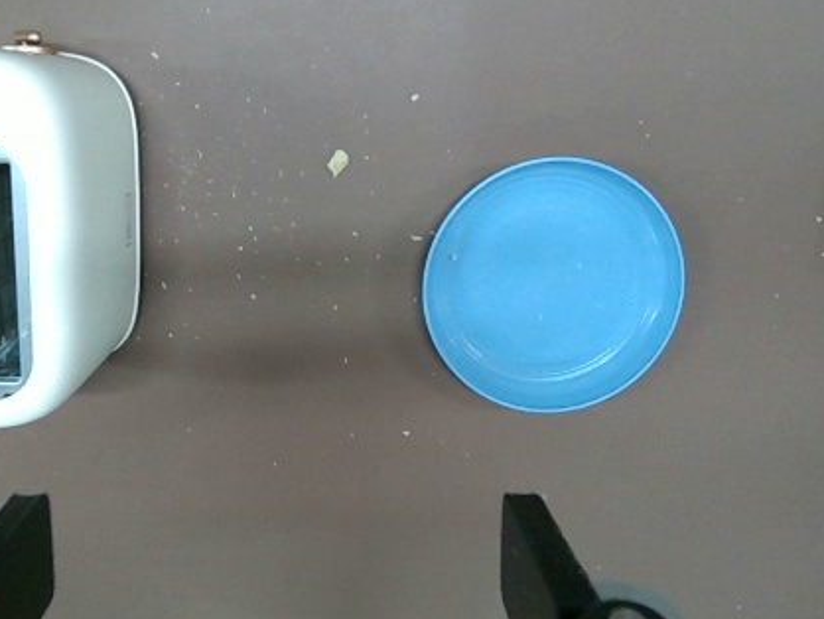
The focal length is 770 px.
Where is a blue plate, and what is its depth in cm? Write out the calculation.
Location: (554, 263)
Edges: (424, 284), (683, 284)
Size in the image = 683 - 424 = 259 px
Actual size ~ 19.5 cm
Distance = focal length * actual size / size in the image = 770 * 19.5 / 259 = 58.0 cm
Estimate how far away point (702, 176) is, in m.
0.581
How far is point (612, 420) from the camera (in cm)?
61.4
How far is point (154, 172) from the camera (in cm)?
57.9
